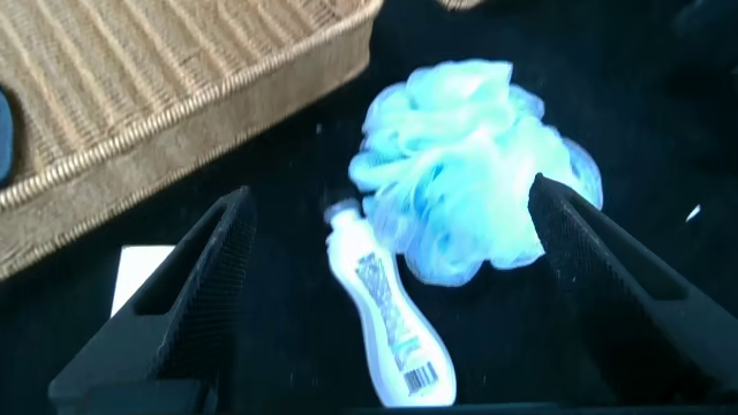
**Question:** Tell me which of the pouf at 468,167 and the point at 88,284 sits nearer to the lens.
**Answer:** the pouf at 468,167

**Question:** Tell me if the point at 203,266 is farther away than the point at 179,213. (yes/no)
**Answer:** no

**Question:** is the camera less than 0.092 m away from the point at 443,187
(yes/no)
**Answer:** no

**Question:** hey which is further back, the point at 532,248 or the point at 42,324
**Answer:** the point at 42,324

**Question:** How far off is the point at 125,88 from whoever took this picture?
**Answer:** approx. 0.278 m

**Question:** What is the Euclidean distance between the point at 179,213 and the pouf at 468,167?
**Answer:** approx. 0.198 m

